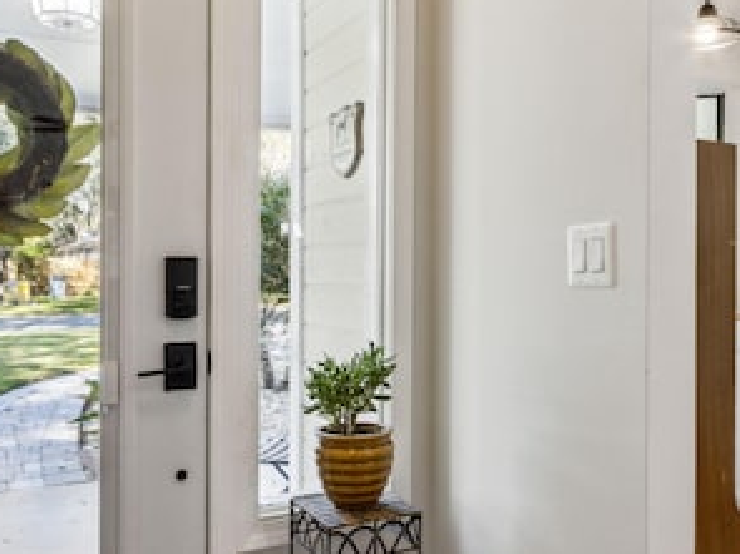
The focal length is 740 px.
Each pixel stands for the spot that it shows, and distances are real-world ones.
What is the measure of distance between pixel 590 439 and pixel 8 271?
1.28 metres

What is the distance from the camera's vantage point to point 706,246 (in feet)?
5.35

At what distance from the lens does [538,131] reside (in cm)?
166

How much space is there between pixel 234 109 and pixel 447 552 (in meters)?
1.28

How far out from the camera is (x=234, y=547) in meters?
1.78

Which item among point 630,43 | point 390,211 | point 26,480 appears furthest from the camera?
point 390,211

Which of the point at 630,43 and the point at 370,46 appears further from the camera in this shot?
the point at 370,46

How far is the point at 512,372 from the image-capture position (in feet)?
5.77

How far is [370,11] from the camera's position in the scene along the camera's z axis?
2.06m

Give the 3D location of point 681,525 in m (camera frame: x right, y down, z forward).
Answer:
(0.60, 0.48, 1.40)

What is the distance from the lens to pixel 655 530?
1372 millimetres

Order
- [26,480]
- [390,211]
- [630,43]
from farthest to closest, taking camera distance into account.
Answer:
[390,211]
[26,480]
[630,43]

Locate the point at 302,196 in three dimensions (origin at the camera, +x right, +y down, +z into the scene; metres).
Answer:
(-0.19, -0.23, 2.14)

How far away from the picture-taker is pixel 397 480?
2.01 m

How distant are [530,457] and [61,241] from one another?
3.80 feet

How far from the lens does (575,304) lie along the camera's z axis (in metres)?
1.55

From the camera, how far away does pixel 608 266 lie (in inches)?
57.2

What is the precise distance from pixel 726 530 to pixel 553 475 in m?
0.47

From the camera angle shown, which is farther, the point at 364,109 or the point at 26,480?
the point at 364,109

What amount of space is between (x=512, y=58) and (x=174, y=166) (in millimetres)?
831

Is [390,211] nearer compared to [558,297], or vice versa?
[558,297]

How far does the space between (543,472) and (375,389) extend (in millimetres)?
505

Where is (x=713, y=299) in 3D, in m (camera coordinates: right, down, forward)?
(0.79, 0.05, 1.67)
